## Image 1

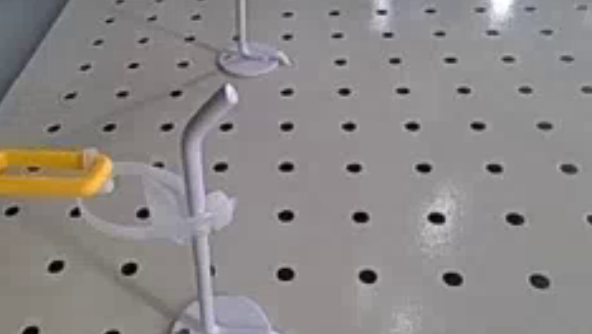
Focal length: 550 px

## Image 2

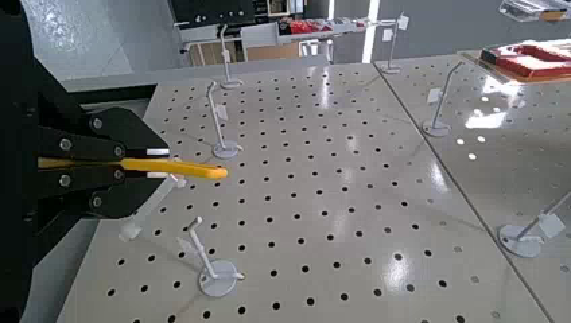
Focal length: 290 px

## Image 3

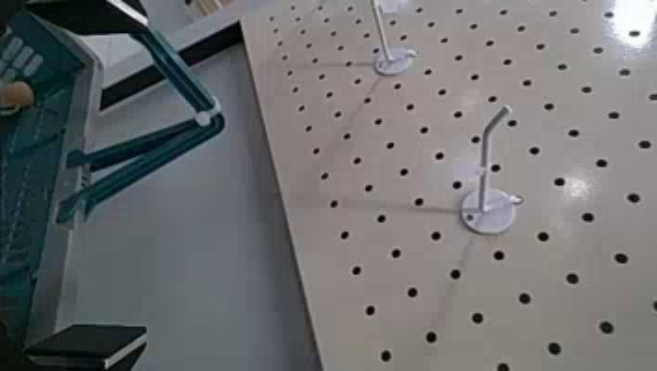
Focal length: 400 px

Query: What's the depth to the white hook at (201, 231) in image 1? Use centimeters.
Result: 13.1 cm
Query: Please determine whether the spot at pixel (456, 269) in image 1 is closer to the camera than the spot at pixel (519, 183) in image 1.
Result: yes
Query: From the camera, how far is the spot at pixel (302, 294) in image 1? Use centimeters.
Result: 19.1 cm
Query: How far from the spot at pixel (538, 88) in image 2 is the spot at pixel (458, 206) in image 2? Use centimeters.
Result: 31.2 cm
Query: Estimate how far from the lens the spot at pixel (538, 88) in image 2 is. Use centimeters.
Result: 45.6 cm
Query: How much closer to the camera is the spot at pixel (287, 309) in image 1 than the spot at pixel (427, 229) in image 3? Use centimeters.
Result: 8.1 cm
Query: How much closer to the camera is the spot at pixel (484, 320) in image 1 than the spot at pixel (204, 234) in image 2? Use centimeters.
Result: 10.6 cm
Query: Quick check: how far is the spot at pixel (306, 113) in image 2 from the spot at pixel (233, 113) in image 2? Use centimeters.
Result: 11.0 cm
